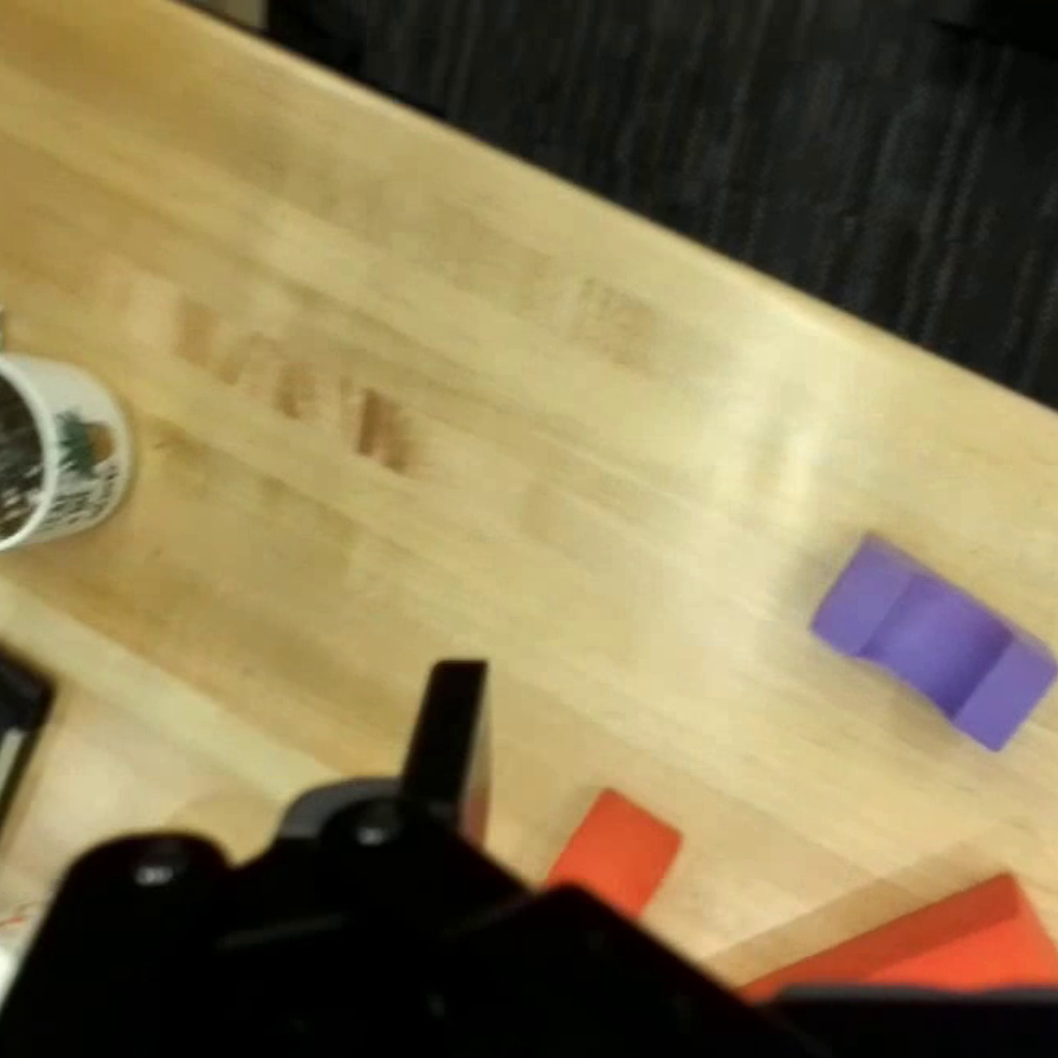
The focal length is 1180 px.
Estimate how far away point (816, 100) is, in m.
1.29
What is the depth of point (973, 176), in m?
1.27
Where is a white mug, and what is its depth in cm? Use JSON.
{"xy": [86, 456], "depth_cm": 47.2}
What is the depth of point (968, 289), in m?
1.30
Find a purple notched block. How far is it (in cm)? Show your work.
Position in the image: (931, 642)
Opposite edges: (837, 579), (1033, 708)
Span in the image = sqrt((1033 - 837)^2 + (708 - 579)^2) = 235 px
Physical span: about 7.7 cm
Distance from the camera = focal length * physical span / span in the image = 1180 * 7.7 / 235 = 38.7 cm
